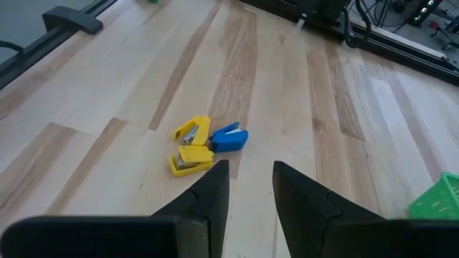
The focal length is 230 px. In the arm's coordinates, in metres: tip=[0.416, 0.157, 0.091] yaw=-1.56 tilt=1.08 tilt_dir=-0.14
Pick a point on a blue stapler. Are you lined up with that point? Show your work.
Blue stapler: pixel (228, 138)
Where the gripper would land if it went straight down: (207, 235)
Error right in the image: about 0.011 m
Error up in the image: about 0.088 m
Image right, in the arm's axes = (cos(yaw), sin(yaw)) = (cos(-1.56), sin(-1.56)) = (0.011, -1.000)
Image up, in the arm's axes = (-sin(yaw), cos(yaw)) = (1.000, 0.011)
Move = error right * image right + error up * image up = 0.011 * (0.011, -1.000) + 0.088 * (1.000, 0.011) = (0.088, -0.010) m
New position = tip + move = (0.416, 0.157) + (0.088, -0.010) = (0.504, 0.147) m
Length of the move = sqrt(0.088^2 + (-0.010)^2) = 0.089 m
Lined up (within 0.02 m)? 0.089 >= 0.02, so no
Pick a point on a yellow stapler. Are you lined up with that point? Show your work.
Yellow stapler: pixel (193, 160)
Where the gripper would land if it went straight down: (207, 235)
Error right in the image: about -0.019 m
Error up in the image: about 0.056 m
Image right, in the arm's axes = (cos(yaw), sin(yaw)) = (cos(-1.56), sin(-1.56)) = (0.011, -1.000)
Image up, in the arm's axes = (-sin(yaw), cos(yaw)) = (1.000, 0.011)
Move = error right * image right + error up * image up = -0.019 * (0.011, -1.000) + 0.056 * (1.000, 0.011) = (0.056, 0.020) m
New position = tip + move = (0.416, 0.157) + (0.056, 0.020) = (0.472, 0.177) m
Length of the move = sqrt(0.056^2 + 0.020^2) = 0.059 m
Lined up (within 0.02 m)? 0.059 >= 0.02, so no
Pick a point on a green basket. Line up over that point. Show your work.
Green basket: pixel (435, 205)
Where the gripper would land if it went straight down: (207, 235)
Error right in the image: about 0.220 m
Error up in the image: about 0.037 m
Image right, in the arm's axes = (cos(yaw), sin(yaw)) = (cos(-1.56), sin(-1.56)) = (0.011, -1.000)
Image up, in the arm's axes = (-sin(yaw), cos(yaw)) = (1.000, 0.011)
Move = error right * image right + error up * image up = 0.220 * (0.011, -1.000) + 0.037 * (1.000, 0.011) = (0.039, -0.220) m
New position = tip + move = (0.416, 0.157) + (0.039, -0.220) = (0.455, -0.063) m
Length of the move = sqrt(0.039^2 + (-0.220)^2) = 0.223 m
Already lined up (within 0.02 m)? 0.223 >= 0.02, so no
